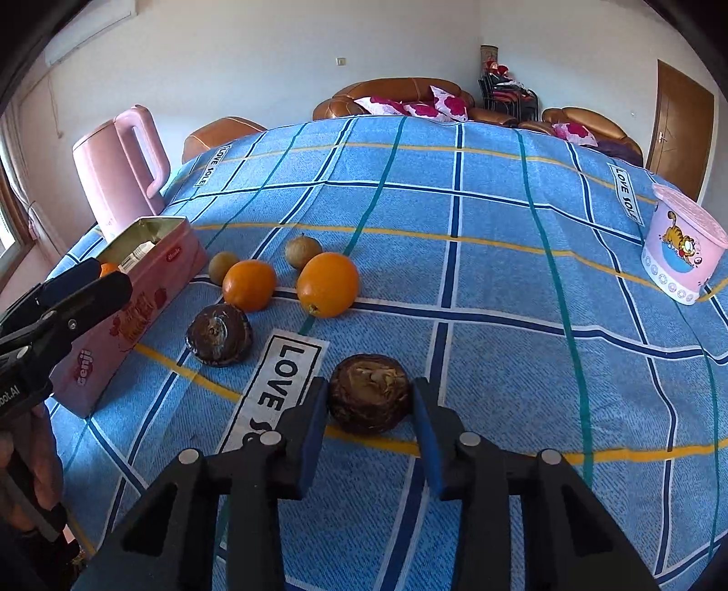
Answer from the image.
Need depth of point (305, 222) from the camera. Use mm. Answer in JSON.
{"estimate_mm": 241}
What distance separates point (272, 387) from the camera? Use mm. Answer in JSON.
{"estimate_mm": 137}
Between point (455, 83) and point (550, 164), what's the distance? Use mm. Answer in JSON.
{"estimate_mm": 3563}
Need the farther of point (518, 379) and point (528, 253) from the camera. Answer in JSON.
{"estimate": "point (528, 253)"}
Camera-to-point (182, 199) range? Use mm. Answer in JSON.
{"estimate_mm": 358}
